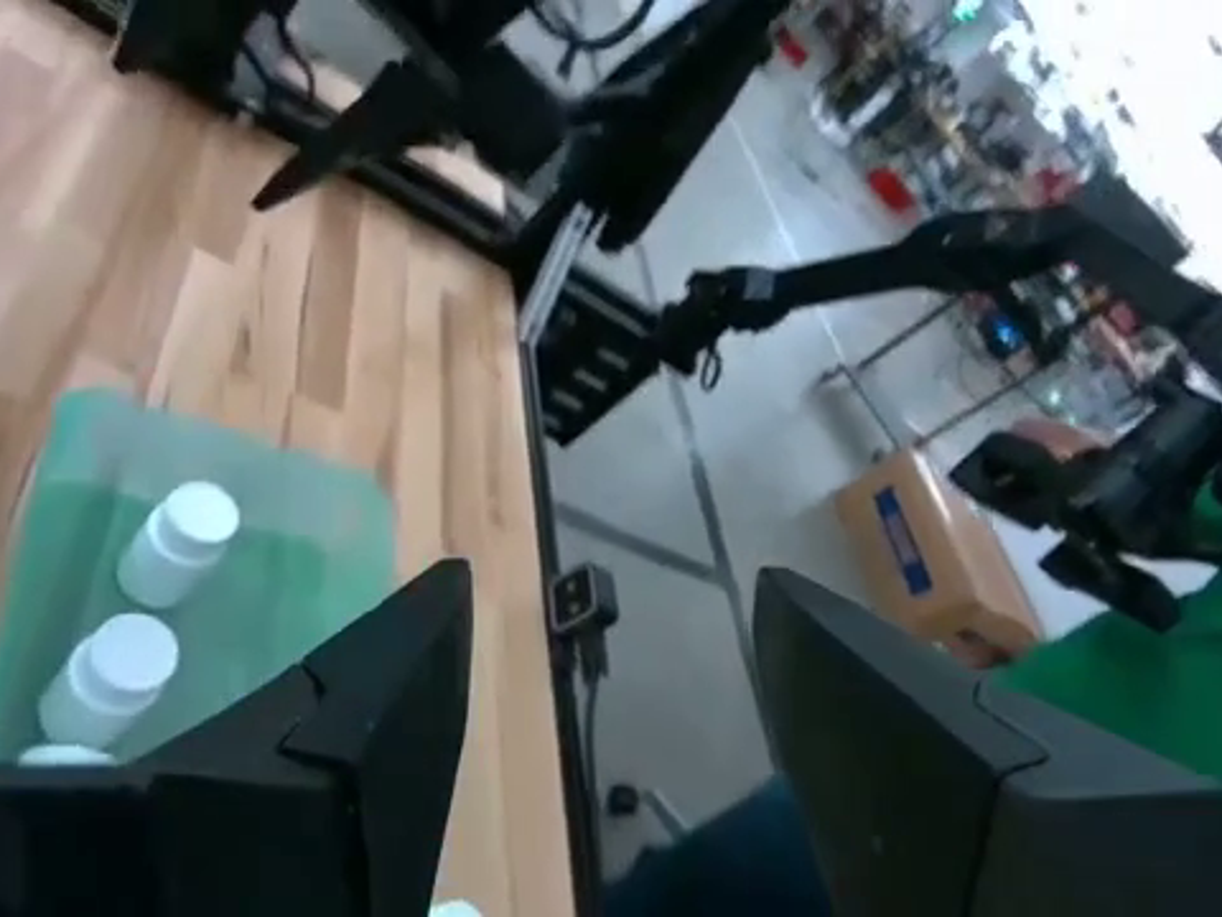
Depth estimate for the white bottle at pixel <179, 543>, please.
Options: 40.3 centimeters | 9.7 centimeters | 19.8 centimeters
40.3 centimeters
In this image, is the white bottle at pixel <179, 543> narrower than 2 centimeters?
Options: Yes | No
No
